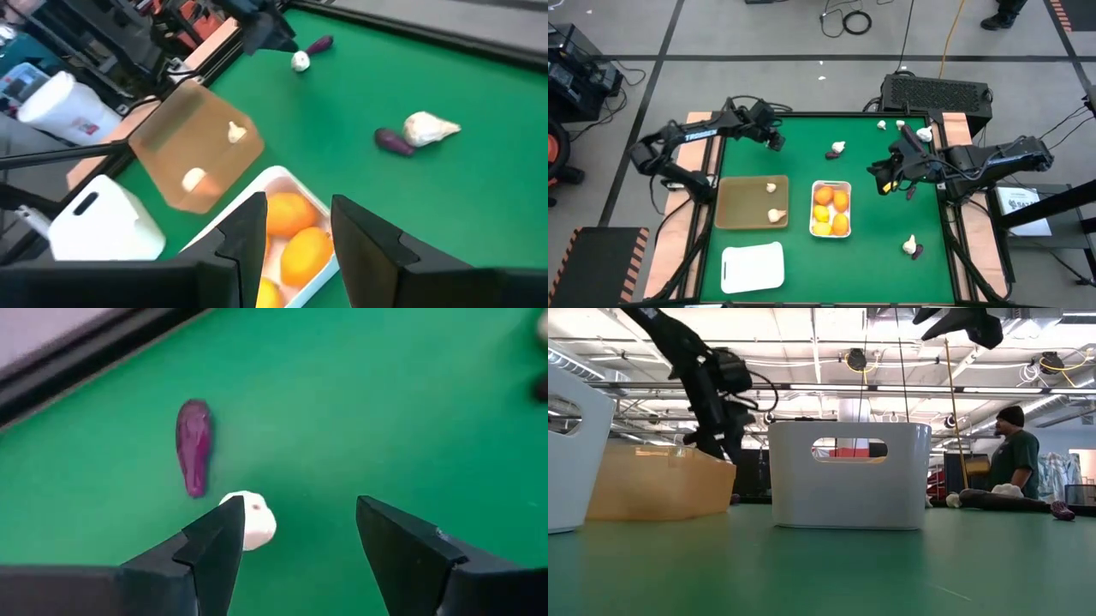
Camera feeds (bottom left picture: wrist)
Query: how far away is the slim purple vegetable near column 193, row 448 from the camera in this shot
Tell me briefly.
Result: About 6.5in from the camera.
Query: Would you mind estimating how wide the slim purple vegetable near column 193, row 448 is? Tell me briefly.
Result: Just about 0.8in.
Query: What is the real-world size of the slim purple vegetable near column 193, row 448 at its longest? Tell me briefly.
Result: About 2.3in, I think.
